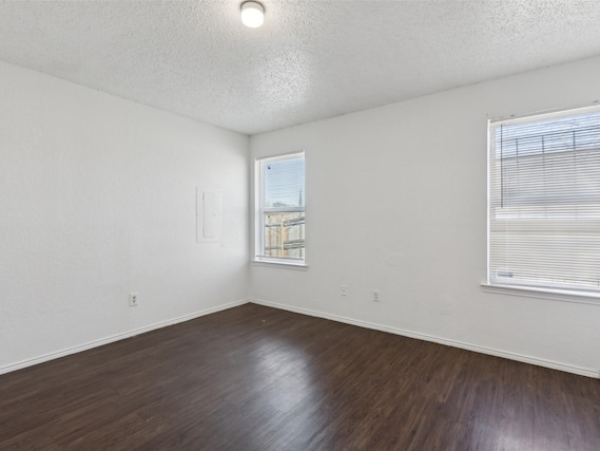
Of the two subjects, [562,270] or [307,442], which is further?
[562,270]

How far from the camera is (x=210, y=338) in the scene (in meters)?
3.44

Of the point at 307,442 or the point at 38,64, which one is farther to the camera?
the point at 38,64

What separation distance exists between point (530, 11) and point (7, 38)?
3.69 meters

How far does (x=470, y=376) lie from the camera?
2600 millimetres

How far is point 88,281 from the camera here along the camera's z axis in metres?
3.16

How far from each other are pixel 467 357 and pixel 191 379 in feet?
8.13

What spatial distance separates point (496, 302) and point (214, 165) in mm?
3740

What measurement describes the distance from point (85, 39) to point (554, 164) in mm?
3962

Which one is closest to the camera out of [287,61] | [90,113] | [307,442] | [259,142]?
[307,442]

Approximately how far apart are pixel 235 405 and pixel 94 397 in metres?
1.05

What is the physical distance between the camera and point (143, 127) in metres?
3.63

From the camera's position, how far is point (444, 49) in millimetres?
2518

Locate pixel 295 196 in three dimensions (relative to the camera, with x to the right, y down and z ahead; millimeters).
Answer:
(-65, -416, 4589)

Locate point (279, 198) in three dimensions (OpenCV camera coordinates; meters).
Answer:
(-0.31, -0.42, 4.79)

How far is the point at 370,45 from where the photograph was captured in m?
2.47

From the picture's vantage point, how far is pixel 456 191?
3231 mm

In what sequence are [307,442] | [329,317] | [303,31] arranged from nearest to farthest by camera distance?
[307,442], [303,31], [329,317]

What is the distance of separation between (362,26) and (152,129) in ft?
8.70

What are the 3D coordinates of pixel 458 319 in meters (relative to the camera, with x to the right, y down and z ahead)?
(1.59, 0.95, 3.21)

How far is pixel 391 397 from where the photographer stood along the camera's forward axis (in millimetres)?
2288

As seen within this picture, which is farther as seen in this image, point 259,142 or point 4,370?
point 259,142

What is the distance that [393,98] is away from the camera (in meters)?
3.50
